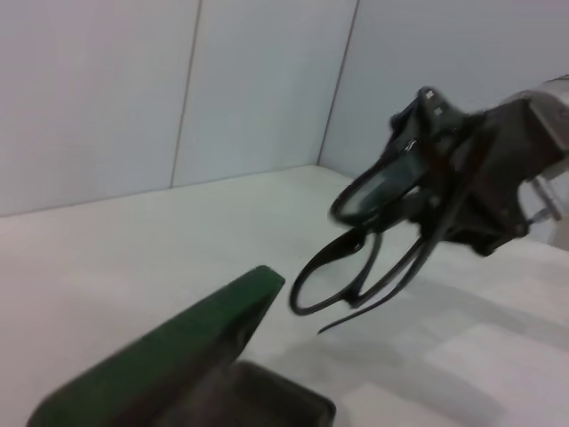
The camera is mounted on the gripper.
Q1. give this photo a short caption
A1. a dark robot gripper holds a pair of glasses near an open green case on a white table.

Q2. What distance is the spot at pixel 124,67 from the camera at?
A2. 20.1 in.

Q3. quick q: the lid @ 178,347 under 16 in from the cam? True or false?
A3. True.

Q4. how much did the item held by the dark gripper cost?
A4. i can't tell the price from a photo.

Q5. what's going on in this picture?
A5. a blurry dark robotic gripper on the right is holding what looks like a pair of dark-framed glasses over a white surface, with an open green and dark case at the bottom left and pale panels behind.

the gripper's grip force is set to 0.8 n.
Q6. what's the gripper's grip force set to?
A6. it's set to 0.8 n.

